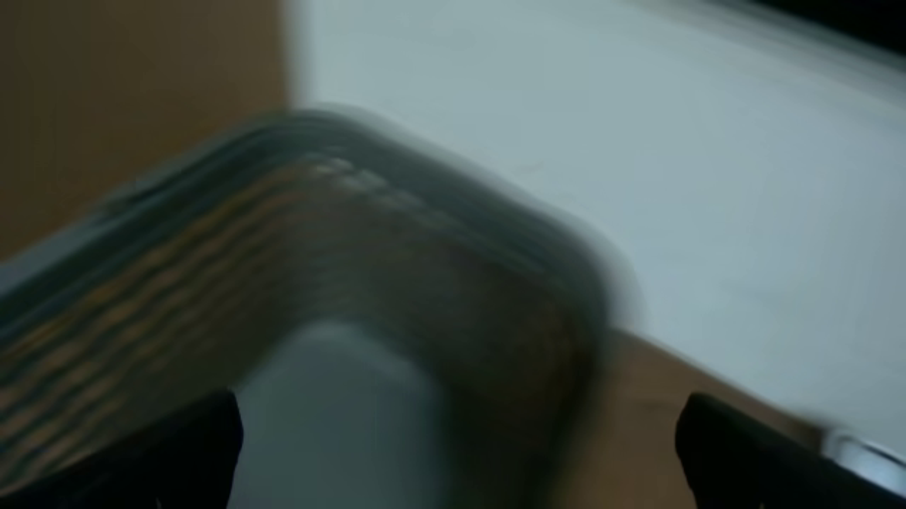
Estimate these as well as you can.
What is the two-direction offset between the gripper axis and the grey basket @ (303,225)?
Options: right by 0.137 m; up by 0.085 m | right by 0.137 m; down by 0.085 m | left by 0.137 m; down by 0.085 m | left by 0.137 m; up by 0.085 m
left by 0.137 m; down by 0.085 m
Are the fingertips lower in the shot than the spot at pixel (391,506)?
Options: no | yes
no
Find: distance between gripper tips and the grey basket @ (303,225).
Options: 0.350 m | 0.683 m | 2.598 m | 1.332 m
0.350 m
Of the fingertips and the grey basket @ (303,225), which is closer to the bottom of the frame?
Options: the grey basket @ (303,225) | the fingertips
the fingertips
